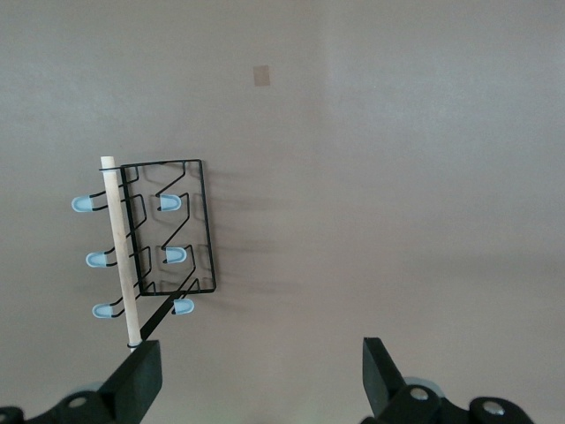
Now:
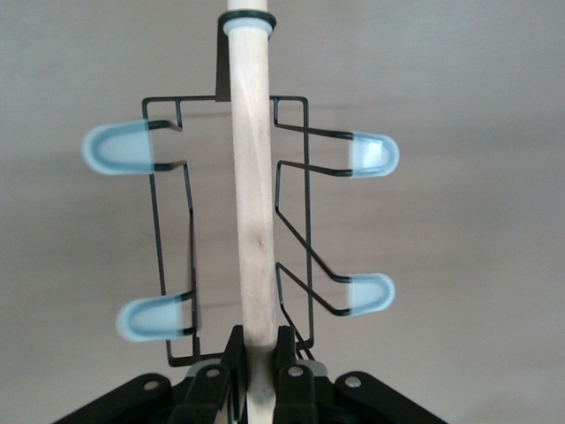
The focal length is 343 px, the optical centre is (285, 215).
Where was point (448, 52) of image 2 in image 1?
[385, 148]
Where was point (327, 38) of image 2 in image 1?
[301, 135]
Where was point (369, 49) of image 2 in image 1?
[329, 143]
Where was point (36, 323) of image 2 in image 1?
[82, 315]
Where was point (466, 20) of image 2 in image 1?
[397, 129]
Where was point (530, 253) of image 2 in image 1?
[460, 301]
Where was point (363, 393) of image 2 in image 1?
on the gripper
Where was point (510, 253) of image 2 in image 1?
[444, 300]
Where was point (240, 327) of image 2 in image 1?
on the gripper
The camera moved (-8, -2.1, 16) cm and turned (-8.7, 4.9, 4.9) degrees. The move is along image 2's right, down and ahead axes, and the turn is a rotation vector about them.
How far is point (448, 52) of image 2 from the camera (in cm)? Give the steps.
In image 1: (385, 148)
Lens distortion: small
Corrected for the turn = (385, 148) rotated by (8.7, -4.9, -4.9) degrees = (349, 86)
Disparity in x = 349 − 448 = -99 px
Pixels from centre = 349 − 285 = 64 px
Depth = (focal length × move right − pixels from centre × move ahead) ÷ disparity = (343 × (-8) − 64 × 16) ÷ (-99) = (-2744 − 1024) ÷ (-99) = -3768 ÷ (-99) = 38.1 cm
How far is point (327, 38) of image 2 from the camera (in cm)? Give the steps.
In image 1: (301, 135)
Lens distortion: small
Corrected for the turn = (301, 135) rotated by (8.7, -4.9, -4.9) degrees = (262, 78)
Disparity in x = 262 − 327 = -65 px
Pixels from centre = 262 − 285 = -23 px
Depth = (focal length × move right − pixels from centre × move ahead) ÷ disparity = (343 × (-8) − (-23) × 16) ÷ (-65) = (-2744 − (-368)) ÷ (-65) = -2376 ÷ (-65) = 36.6 cm
